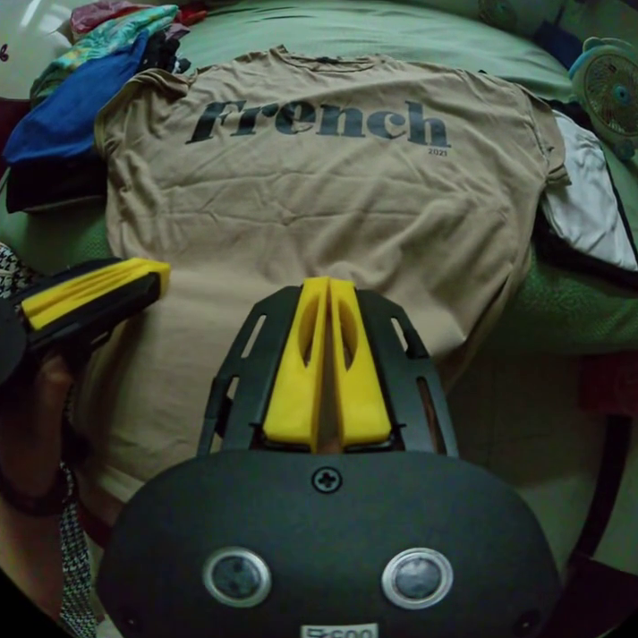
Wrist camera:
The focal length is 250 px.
checking depth order, the spot at x=203, y=323 or the spot at x=196, y=199 nearer the camera?
The spot at x=203, y=323.

Which one is closer up, the spot at x=148, y=166 or the spot at x=392, y=256?
The spot at x=392, y=256.

The spot at x=313, y=223 — depth? In cm, please. A rough figure will do. Say it as you would aloud.
Twenty-four centimetres.

Judging from the image, how far is the spot at x=148, y=166 from the spot at x=392, y=256? In cm, please. A rough figure will do. Say it as you would aloud.
Thirty-seven centimetres.

From the camera, how far is the spot at x=511, y=97? In cm, please. A rough figure will do. Say it as you would aloud.
Twenty-two centimetres.

